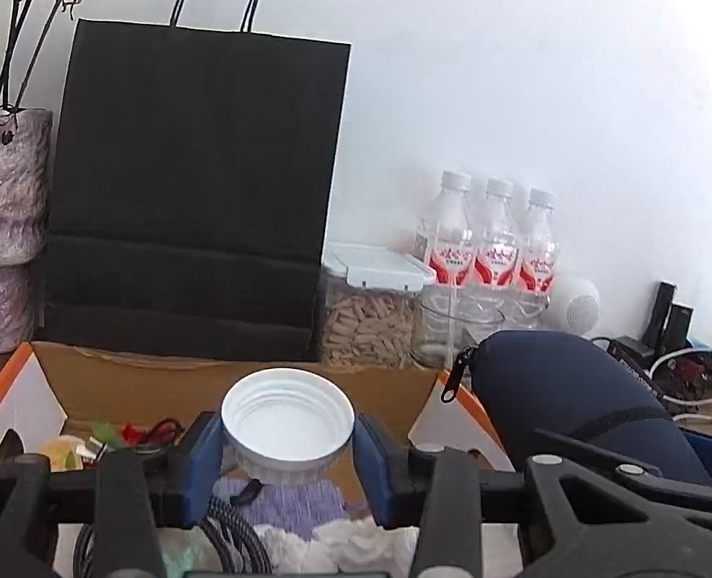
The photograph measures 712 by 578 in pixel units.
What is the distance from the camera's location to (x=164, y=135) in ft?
1.43

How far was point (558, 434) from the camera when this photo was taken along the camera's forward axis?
165 mm

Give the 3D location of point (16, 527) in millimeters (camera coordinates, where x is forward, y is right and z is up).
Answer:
(62, -49, -35)

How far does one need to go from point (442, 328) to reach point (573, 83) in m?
0.38

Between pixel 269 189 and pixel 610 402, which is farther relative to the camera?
pixel 269 189

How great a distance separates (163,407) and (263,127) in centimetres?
24.9

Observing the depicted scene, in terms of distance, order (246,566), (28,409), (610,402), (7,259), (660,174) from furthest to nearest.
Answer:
(660,174)
(7,259)
(28,409)
(246,566)
(610,402)

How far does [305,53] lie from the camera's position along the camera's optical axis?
0.43 metres

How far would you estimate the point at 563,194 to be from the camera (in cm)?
66.4

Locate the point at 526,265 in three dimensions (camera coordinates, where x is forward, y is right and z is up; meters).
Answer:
(0.625, 0.205, 0.028)

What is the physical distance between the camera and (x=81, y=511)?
0.272ft

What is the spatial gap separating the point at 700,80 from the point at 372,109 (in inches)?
21.82

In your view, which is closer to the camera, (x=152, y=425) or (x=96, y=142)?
(x=152, y=425)

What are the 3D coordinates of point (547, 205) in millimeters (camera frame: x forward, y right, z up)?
(625, 235, 101)

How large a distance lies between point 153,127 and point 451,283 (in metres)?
0.35

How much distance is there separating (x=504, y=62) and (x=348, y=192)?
0.25 m

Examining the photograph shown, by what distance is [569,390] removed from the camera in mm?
177

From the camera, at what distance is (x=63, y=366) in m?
0.35

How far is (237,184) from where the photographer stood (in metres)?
0.46

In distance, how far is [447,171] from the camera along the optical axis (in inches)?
22.84

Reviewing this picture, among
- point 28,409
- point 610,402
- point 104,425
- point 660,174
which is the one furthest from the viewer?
point 660,174

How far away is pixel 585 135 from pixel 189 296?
0.53 meters
